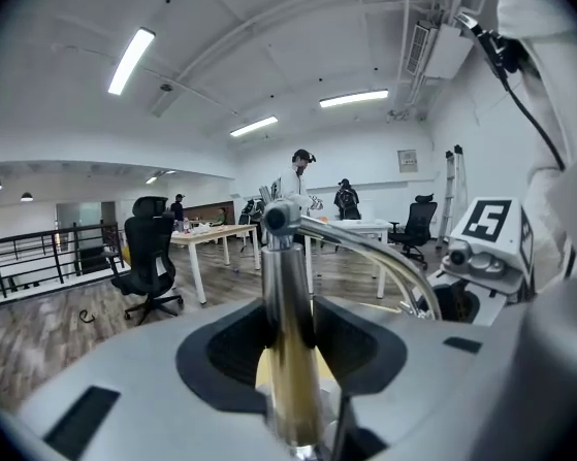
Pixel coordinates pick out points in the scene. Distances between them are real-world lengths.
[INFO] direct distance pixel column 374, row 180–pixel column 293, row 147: 238 cm
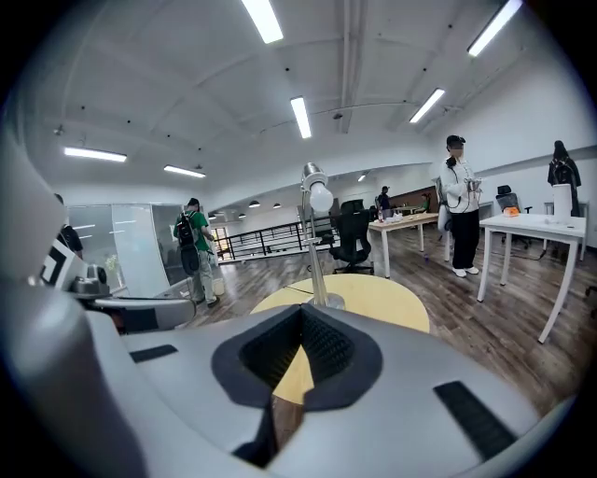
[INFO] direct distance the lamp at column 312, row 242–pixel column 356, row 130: 477 cm
